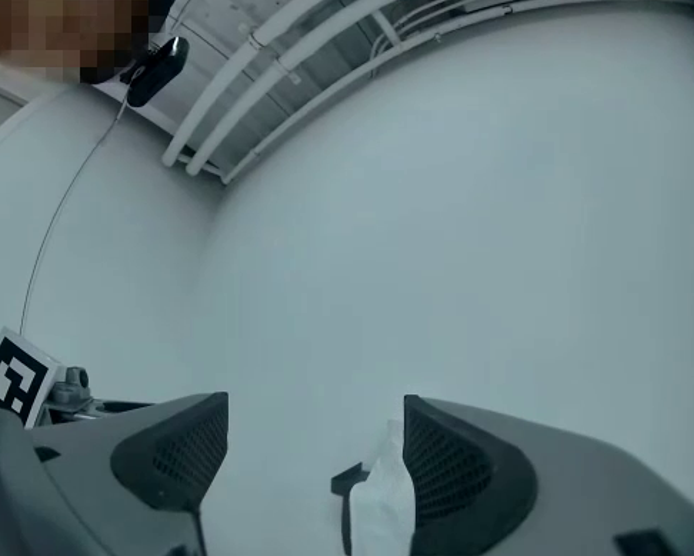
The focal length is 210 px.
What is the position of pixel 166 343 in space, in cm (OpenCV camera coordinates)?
(-88.6, 32.4, 81.0)

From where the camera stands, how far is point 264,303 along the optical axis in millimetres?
625

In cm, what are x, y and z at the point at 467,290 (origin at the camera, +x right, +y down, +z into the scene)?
(20.7, 2.0, 35.6)

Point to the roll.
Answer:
(383,512)

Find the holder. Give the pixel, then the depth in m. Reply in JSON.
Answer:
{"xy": [347, 479], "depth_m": 0.245}

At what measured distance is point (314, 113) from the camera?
102.6 centimetres

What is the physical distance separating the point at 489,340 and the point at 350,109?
3.295ft

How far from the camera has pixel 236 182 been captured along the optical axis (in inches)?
51.43

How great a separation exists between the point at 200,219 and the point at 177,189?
0.838ft

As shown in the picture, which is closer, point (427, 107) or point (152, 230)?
point (427, 107)

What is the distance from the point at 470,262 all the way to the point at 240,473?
2.449ft

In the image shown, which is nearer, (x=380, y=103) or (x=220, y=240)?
(x=380, y=103)

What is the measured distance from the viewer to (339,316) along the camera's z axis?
47.1cm

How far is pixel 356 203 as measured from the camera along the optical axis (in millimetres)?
582

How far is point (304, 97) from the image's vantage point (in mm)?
1180

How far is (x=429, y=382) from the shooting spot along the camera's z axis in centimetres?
33.0

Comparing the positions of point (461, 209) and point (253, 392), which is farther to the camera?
point (253, 392)

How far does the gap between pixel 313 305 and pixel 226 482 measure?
1.962ft

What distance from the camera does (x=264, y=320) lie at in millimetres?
594
